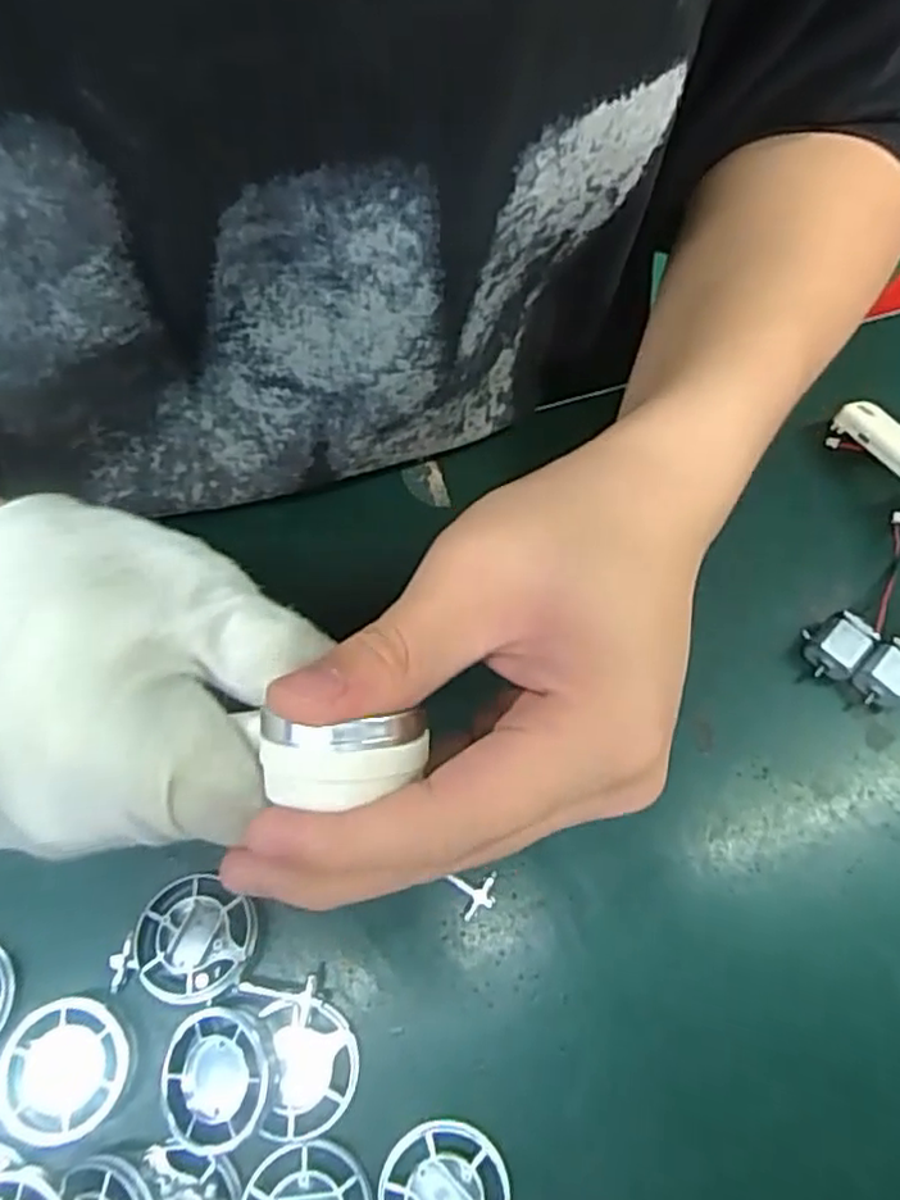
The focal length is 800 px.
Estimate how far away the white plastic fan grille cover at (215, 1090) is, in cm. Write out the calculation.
Endpoints: (215, 1007), (215, 1154)
Actual span ≈ 4.5 cm
Span in the image = 1154 − 1007 = 147 px
Depth = focal length × actual span / span in the image = 800 × 4.5 / 147 = 24.5 cm
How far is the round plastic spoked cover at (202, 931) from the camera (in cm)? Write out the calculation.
Endpoints: (194, 873), (194, 1006)
Actual span ≈ 4.3 cm
Span in the image = 1006 − 873 = 133 px
Depth = focal length × actual span / span in the image = 800 × 4.3 / 133 = 25.9 cm
